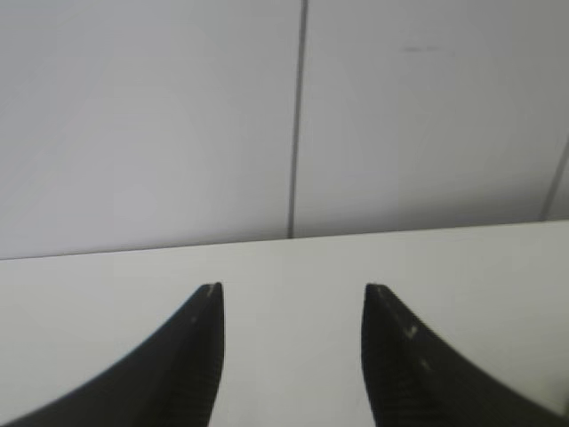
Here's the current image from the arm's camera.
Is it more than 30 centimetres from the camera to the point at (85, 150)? yes
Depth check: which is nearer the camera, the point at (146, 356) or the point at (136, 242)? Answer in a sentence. Of the point at (146, 356) and the point at (136, 242), the shallower in depth is the point at (146, 356).
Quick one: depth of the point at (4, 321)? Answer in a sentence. The point at (4, 321) sits 41.9 centimetres from the camera.
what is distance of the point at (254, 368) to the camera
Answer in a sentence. Relative to the camera, the point at (254, 368) sits at a depth of 36.8 centimetres.
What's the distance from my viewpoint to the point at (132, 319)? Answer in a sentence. The picture puts the point at (132, 319) at a depth of 41.9 centimetres.
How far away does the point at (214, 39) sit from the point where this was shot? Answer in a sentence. From the look of it, the point at (214, 39) is 44.2 centimetres from the camera.
